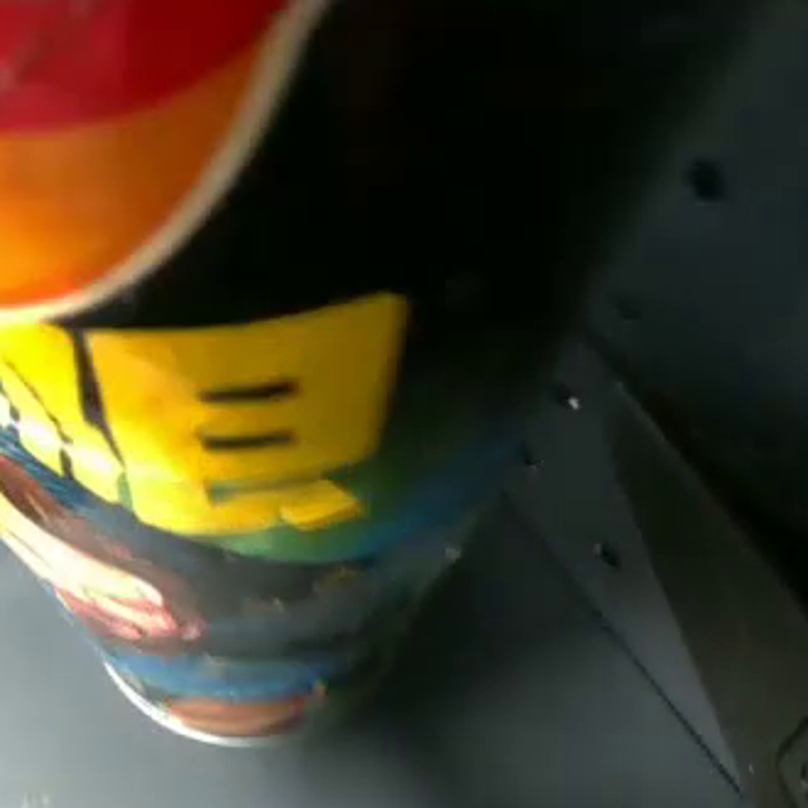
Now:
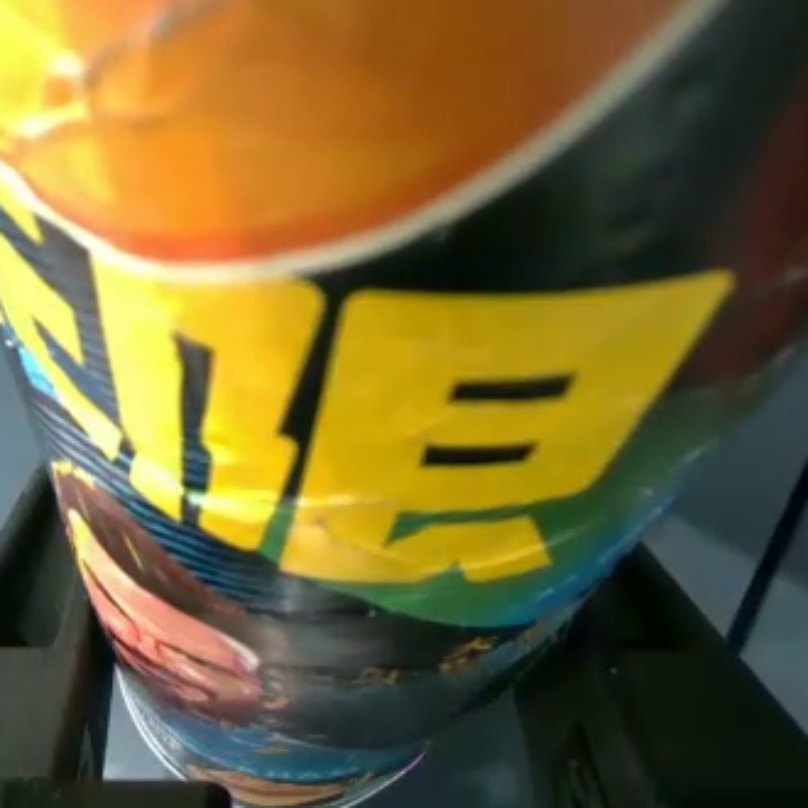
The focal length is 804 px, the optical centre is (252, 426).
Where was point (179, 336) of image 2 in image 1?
moved
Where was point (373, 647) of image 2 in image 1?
on the gripper
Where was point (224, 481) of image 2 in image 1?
moved
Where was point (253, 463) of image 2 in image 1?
moved
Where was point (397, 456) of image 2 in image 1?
moved
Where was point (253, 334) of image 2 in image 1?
moved
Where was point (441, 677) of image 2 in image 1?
on the gripper
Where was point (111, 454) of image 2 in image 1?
on the gripper
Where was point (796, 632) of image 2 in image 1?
out of view
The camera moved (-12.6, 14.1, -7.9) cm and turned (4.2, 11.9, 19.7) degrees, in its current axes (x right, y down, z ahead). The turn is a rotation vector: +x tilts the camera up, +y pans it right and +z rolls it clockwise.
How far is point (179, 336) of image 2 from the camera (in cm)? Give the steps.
Match in image 1: it moved, so can't triangulate
Depth ≈ 4.3 cm
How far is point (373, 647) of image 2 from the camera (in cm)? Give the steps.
Match in image 1: it moves with the camera, so can't triangulate
Depth ≈ 6.7 cm
